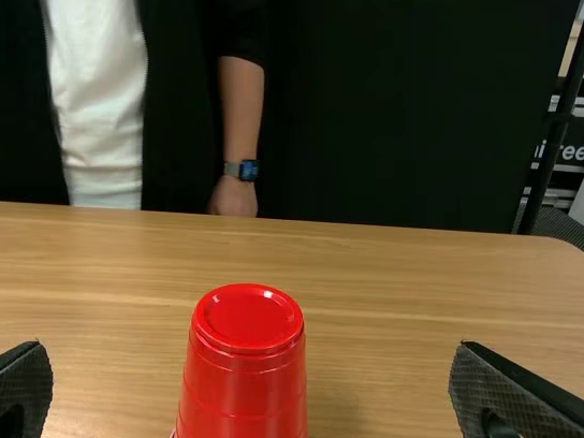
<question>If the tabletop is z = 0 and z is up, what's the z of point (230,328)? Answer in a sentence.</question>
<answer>It's 11 cm up.</answer>
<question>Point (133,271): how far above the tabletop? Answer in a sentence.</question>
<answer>Its height is 0 cm.</answer>
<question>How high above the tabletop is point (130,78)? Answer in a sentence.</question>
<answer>Its height is 19 cm.</answer>
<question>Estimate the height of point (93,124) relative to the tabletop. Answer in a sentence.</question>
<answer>It's 13 cm up.</answer>
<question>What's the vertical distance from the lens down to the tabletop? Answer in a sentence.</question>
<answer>It's 26 cm up.</answer>
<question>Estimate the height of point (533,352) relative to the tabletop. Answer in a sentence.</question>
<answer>Its height is 0 cm.</answer>
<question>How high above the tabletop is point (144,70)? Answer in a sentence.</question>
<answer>It's 20 cm up.</answer>
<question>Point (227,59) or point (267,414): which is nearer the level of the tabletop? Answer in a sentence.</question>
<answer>It's point (267,414).</answer>
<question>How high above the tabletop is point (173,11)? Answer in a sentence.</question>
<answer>It's 29 cm up.</answer>
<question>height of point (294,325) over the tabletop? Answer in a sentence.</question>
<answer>Its height is 11 cm.</answer>
